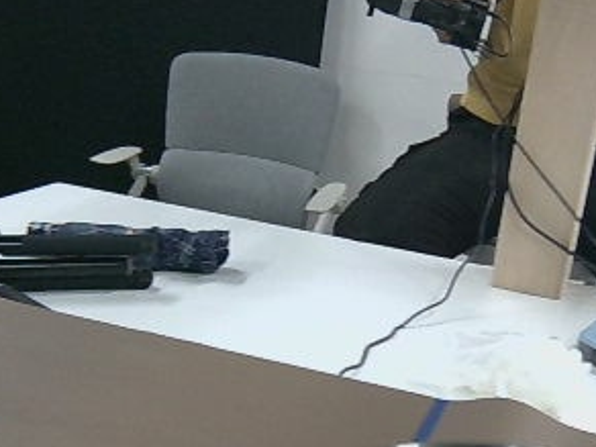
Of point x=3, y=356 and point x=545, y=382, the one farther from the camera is point x=545, y=382.
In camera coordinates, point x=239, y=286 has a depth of 115.5 centimetres.
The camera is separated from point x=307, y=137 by 240.6 centimetres.
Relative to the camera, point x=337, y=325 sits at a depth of 106.4 centimetres.
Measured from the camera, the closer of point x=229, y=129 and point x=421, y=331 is point x=421, y=331.
